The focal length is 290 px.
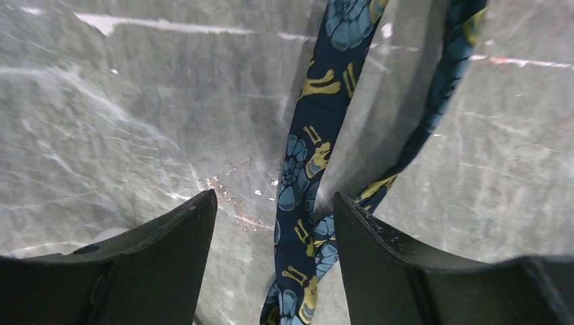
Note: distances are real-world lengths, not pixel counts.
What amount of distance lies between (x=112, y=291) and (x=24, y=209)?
209 mm

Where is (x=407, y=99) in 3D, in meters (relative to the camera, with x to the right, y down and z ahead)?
(0.075, -0.040, 0.180)

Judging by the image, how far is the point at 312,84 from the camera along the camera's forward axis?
6.57 inches

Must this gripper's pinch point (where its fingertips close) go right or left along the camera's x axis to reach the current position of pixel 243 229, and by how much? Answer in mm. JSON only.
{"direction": "left", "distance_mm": 25}

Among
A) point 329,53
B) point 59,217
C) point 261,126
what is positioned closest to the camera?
point 329,53

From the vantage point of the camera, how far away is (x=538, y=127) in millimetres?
186

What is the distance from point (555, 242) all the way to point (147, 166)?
0.301 meters

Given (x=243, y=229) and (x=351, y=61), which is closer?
(x=351, y=61)

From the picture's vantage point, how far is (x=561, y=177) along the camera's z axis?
199 mm

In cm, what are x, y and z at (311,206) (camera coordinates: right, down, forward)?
(1.7, 2.8, 19.8)

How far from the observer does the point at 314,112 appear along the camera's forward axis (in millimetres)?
173

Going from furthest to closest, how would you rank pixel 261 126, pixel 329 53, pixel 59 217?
pixel 59 217, pixel 261 126, pixel 329 53

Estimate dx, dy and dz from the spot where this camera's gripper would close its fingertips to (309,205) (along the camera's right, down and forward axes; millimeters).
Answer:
(22, 10, 47)

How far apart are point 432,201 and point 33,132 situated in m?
0.271

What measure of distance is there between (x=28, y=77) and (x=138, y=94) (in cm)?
6.6

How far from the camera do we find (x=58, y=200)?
204 millimetres

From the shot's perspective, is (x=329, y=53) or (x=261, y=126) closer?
(x=329, y=53)

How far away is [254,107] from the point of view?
182mm

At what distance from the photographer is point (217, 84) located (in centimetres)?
17.7

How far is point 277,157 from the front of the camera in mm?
193

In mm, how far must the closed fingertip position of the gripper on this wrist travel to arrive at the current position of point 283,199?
34

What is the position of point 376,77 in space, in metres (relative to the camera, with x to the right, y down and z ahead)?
(0.054, -0.052, 0.176)

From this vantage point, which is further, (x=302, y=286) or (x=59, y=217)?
(x=59, y=217)

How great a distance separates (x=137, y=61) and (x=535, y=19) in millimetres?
232

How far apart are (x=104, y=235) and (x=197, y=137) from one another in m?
0.090

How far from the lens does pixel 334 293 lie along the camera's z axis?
232mm

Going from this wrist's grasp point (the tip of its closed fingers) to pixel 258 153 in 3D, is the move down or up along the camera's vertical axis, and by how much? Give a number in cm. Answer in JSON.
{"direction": "up", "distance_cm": 2.5}
